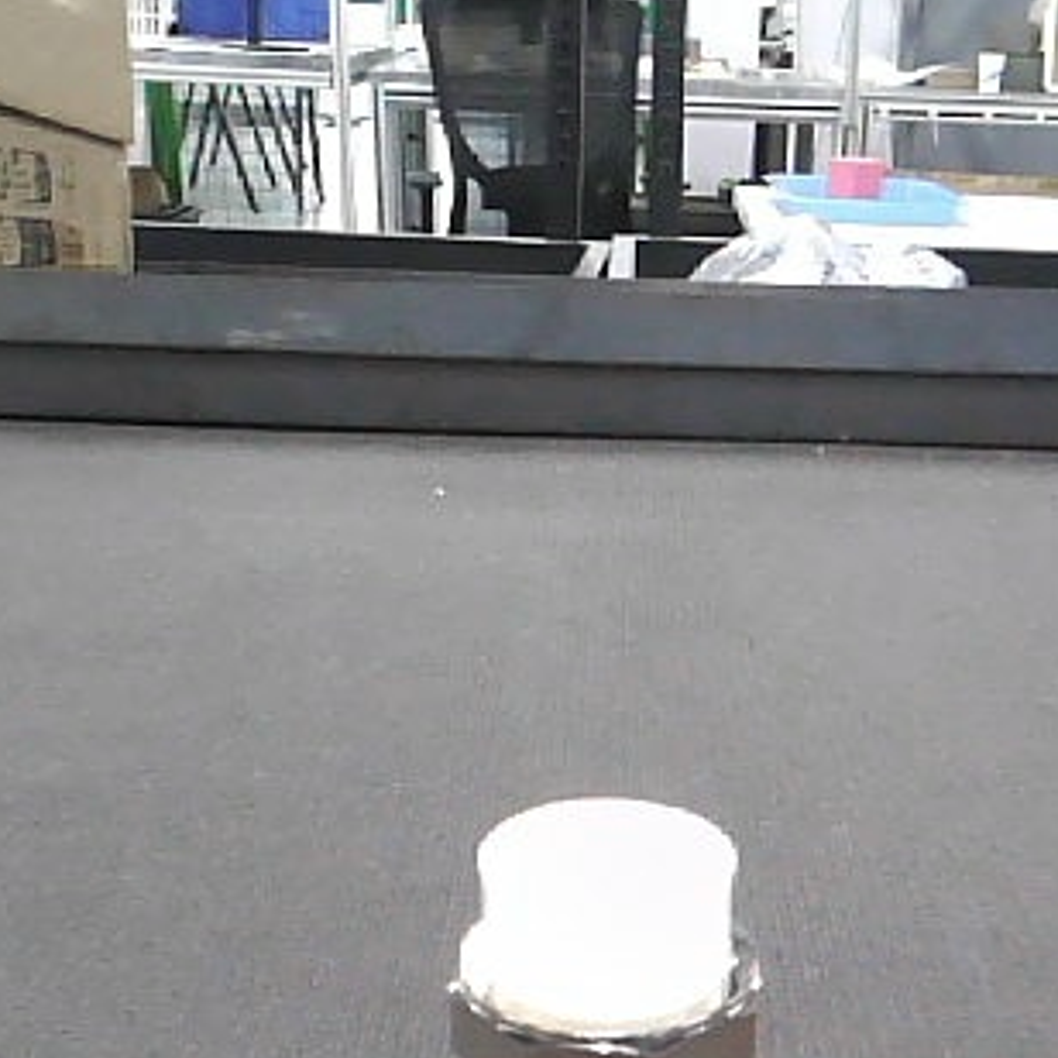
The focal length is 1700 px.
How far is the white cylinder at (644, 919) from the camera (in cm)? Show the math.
Physical size: about 3.7 cm
Opposite edges: (483, 914), (731, 923)
Size in pixels = sqrt((731 - 483)^2 + (923 - 914)^2) = 248 px
Depth = focal length * physical size / size in pixels = 1700 * 3.7 / 248 = 25.4 cm
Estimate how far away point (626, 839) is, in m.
0.271
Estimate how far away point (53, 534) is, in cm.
74.2
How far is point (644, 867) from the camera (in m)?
0.265
